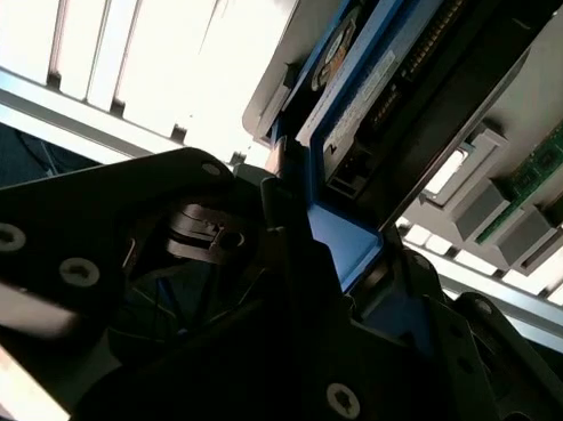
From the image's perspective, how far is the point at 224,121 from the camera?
273 millimetres

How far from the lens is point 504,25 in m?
0.10

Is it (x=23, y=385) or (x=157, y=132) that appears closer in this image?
(x=23, y=385)

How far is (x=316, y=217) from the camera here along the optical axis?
0.12m

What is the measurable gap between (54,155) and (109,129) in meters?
1.08

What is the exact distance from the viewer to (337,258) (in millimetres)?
127

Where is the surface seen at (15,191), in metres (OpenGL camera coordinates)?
(-0.046, 0.003, -0.077)

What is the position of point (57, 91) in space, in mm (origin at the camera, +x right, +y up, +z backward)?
(-135, 72, -272)

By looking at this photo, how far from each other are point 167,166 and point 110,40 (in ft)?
0.61

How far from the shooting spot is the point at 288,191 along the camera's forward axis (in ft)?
0.39

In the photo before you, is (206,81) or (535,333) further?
(535,333)

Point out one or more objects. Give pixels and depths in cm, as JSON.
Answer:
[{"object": "disk", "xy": [380, 75], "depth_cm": 12.2}]

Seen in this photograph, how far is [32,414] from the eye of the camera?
0.06 metres

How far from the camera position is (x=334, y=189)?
12.8 centimetres

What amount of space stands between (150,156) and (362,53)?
2.83 inches

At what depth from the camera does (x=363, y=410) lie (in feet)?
0.21

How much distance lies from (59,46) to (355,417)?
267 millimetres

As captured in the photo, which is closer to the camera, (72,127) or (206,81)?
(206,81)
